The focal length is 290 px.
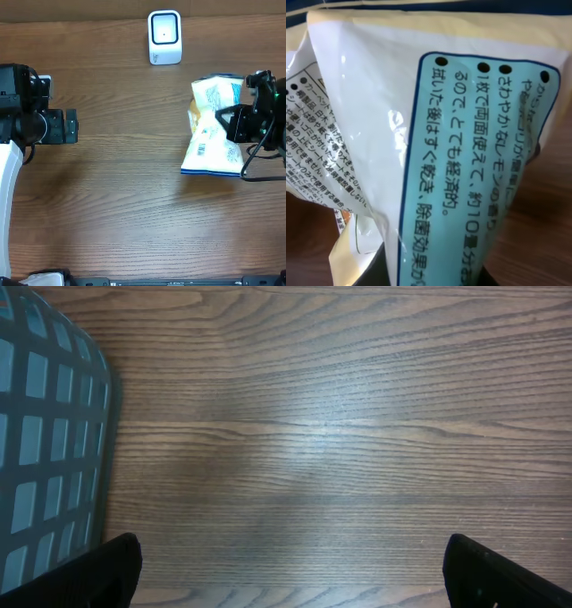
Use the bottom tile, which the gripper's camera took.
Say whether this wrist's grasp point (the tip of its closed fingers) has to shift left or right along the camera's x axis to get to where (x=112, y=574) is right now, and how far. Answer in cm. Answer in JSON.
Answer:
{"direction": "left", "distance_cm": 4.9}

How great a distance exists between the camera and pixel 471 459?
0.286 m

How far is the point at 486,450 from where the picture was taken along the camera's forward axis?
286 mm

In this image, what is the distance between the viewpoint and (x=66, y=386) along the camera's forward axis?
17.9 cm

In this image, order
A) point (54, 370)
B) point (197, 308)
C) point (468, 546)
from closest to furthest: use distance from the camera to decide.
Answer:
point (468, 546)
point (54, 370)
point (197, 308)

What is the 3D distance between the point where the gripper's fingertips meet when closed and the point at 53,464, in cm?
16.5

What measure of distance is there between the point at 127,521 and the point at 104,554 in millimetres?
229

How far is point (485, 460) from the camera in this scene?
28.7cm

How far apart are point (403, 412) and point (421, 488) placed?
0.253 ft

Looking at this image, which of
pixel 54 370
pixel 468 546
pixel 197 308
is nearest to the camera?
pixel 468 546

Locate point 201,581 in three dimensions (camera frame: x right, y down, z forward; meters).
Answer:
(-0.084, 0.131, 0.283)

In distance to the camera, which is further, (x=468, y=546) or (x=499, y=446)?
(x=499, y=446)

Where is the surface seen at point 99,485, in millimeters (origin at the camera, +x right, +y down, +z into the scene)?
(-161, 32, 248)

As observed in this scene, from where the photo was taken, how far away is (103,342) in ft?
0.899

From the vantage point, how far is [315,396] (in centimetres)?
28.1

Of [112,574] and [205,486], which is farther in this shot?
[205,486]

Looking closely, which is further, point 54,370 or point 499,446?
point 499,446

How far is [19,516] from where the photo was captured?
6.08 inches

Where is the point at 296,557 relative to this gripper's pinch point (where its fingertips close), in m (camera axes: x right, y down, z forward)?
(0.010, 0.074, 0.189)

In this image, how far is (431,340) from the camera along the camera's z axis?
0.282 metres

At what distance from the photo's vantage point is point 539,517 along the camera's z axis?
29.0 centimetres

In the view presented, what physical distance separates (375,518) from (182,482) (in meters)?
0.192

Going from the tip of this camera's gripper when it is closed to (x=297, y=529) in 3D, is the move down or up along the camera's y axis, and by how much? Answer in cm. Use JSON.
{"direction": "down", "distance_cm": 4.6}

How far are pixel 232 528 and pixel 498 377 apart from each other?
0.301 m

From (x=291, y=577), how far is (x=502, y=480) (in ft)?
0.762

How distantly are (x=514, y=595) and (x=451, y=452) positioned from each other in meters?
0.253

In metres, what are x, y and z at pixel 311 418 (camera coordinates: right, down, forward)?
(0.023, -0.028, 0.281)
